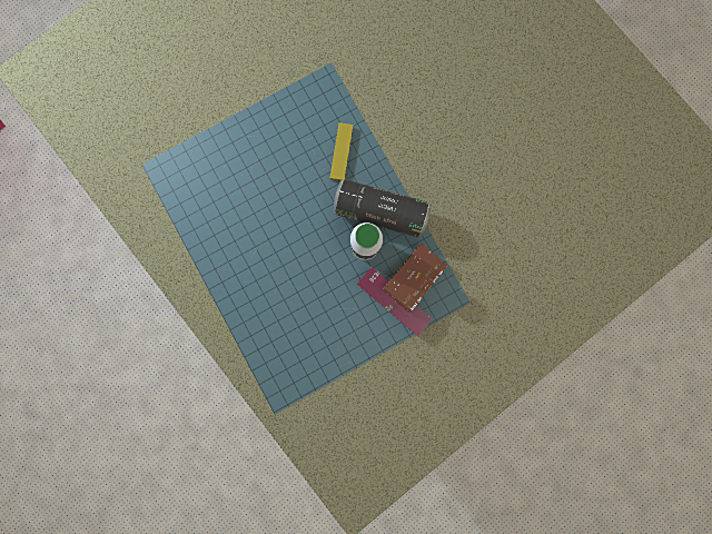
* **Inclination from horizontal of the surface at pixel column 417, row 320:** 0°
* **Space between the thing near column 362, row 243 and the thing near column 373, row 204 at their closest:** 0.007 m
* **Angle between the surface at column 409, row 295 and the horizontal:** 14°
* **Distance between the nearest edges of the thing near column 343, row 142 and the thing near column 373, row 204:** 0.009 m
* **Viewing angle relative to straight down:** 4°
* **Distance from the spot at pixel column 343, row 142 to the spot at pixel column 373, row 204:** 0.122 m
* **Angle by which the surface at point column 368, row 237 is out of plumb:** 90°
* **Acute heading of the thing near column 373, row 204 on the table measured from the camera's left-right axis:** 16°
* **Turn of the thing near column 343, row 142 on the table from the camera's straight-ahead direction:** 10°
